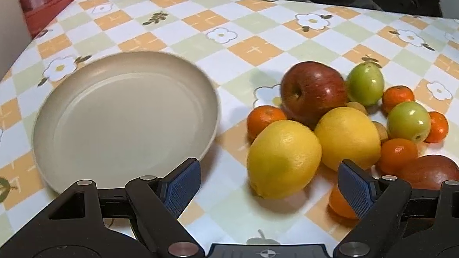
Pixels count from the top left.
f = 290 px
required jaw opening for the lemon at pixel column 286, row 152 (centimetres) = 6.4
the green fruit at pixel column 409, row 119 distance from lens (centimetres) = 26.2
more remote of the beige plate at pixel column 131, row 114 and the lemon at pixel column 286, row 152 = beige plate
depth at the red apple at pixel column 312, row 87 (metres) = 0.267
